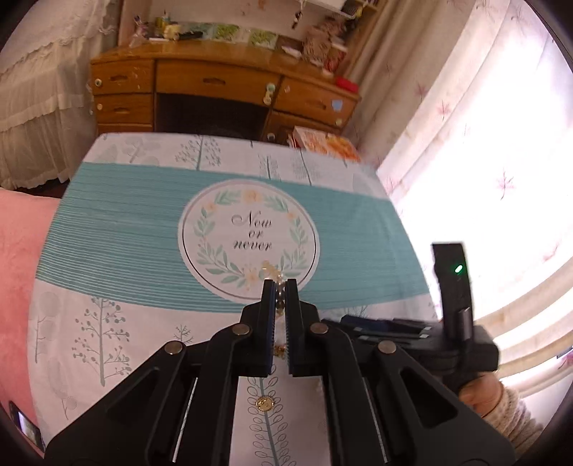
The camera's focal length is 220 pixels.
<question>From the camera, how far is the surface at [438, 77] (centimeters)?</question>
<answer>43</answer>
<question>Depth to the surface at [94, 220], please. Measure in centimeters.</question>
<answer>23</answer>
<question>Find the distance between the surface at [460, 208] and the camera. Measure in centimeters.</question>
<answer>39</answer>
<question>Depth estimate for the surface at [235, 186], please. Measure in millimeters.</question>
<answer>353</answer>
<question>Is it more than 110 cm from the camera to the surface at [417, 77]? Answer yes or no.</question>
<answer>No</answer>
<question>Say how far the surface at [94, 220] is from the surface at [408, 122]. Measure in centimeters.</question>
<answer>87</answer>
